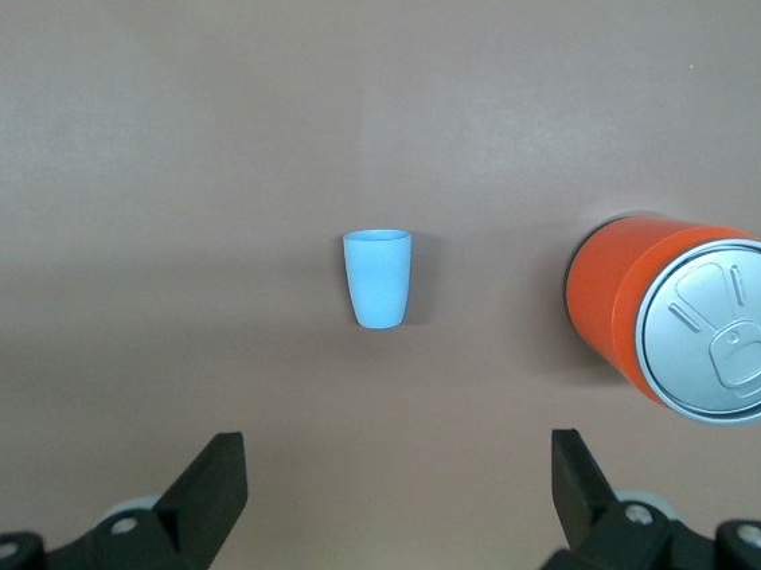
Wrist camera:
the cup seen at x=378, y=280 width (real)	3 inches
max dimension of the cup seen at x=378, y=280	5 inches
Distance (the cup seen at x=378, y=280, the can seen at x=691, y=313)	12 inches
farther from lens, the can seen at x=691, y=313 or the cup seen at x=378, y=280	the cup
